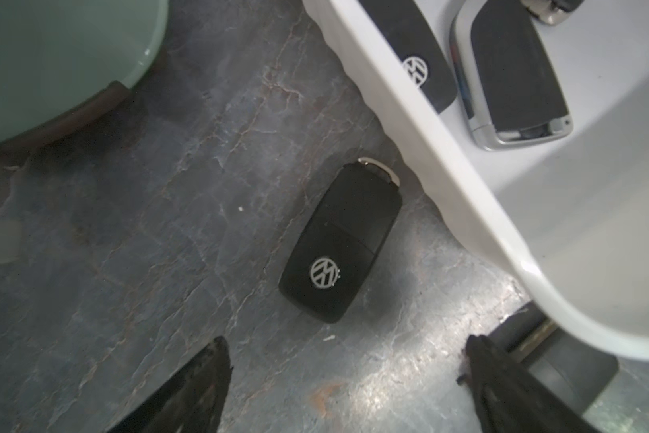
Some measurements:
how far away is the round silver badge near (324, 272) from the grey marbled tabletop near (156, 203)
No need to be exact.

Approximately 9 cm.

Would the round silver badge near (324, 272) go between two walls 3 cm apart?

Yes.

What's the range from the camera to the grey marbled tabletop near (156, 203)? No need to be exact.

Close to 13 cm.

